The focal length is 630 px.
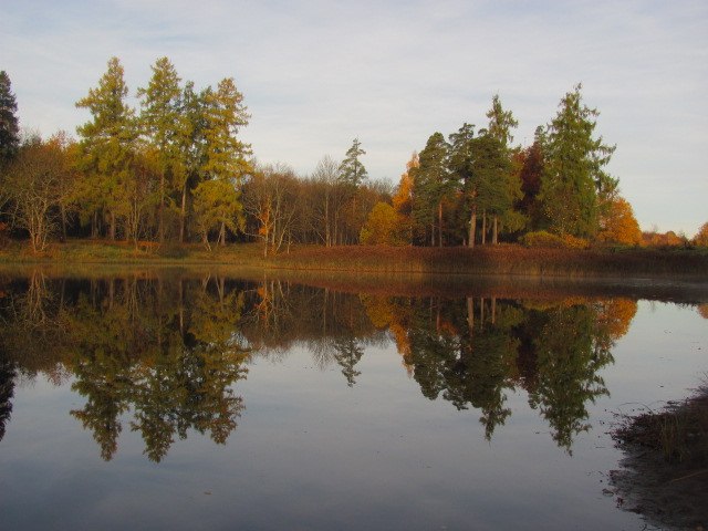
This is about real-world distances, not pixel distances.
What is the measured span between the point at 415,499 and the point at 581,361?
31.1 feet

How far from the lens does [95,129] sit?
57.2 m

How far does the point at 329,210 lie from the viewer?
78750 millimetres

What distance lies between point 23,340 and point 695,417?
49.4ft

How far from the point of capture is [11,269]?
43125 mm

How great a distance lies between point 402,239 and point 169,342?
5069 centimetres

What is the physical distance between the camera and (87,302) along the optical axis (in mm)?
24156

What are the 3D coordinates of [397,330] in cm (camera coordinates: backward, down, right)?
(-1992, 205, 139)

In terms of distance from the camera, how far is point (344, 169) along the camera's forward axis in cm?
7925

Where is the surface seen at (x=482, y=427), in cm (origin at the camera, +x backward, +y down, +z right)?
(-988, 255, 203)

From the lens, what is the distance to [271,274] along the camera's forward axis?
47.2 meters

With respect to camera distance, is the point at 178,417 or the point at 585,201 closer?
the point at 178,417

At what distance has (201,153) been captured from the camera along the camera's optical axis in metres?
61.5

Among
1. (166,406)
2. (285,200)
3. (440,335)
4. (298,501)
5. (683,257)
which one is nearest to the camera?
(298,501)

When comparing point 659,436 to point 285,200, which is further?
point 285,200

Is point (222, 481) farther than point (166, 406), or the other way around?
point (166, 406)

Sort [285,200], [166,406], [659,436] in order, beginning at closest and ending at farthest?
[659,436], [166,406], [285,200]

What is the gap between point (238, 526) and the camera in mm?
6230

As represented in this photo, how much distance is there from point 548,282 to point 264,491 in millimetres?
38405

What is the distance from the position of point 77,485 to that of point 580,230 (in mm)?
54003

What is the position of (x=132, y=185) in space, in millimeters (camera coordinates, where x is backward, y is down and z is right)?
(-54844, -7006, -19376)

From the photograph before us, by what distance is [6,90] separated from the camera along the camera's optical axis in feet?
201

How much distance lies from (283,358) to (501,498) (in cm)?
882
